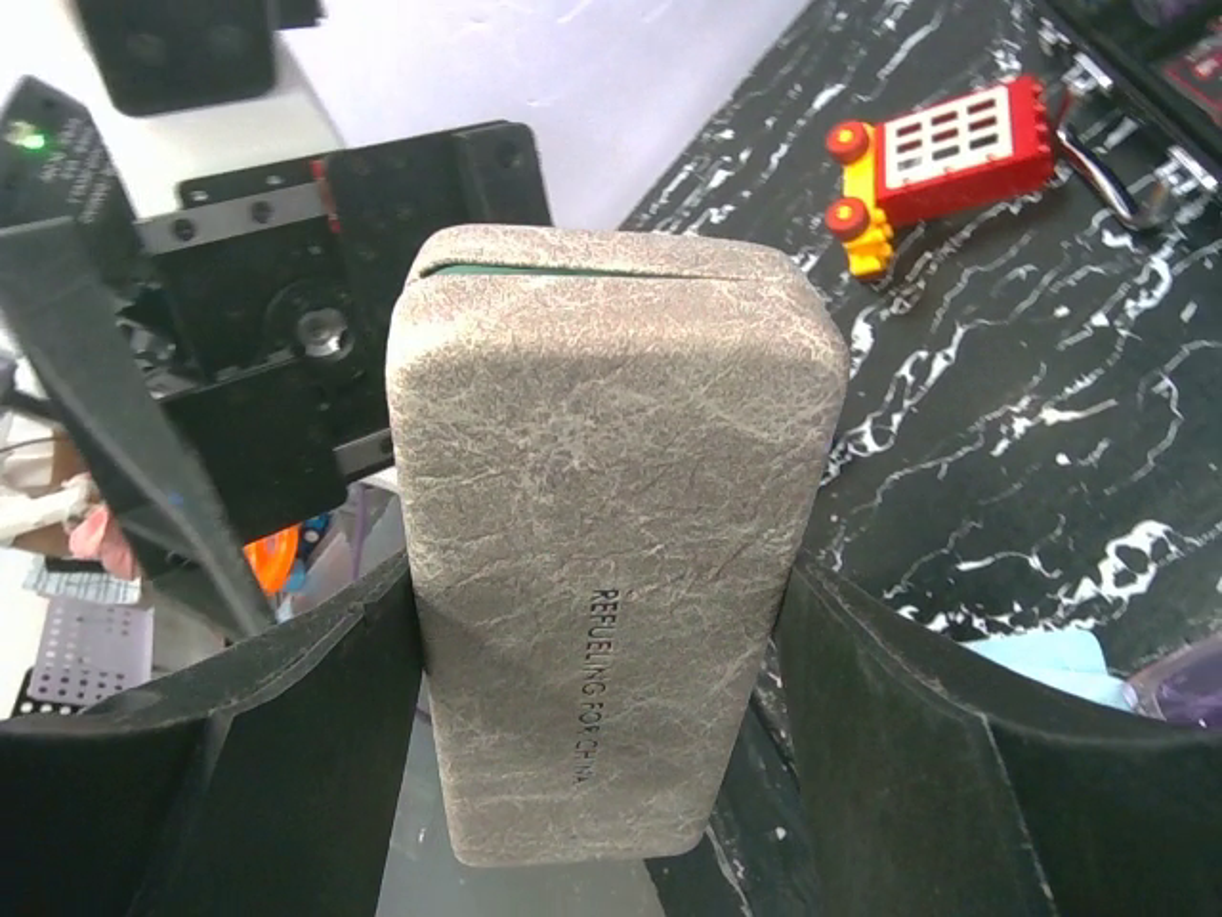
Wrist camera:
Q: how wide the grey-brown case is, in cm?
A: 6 cm
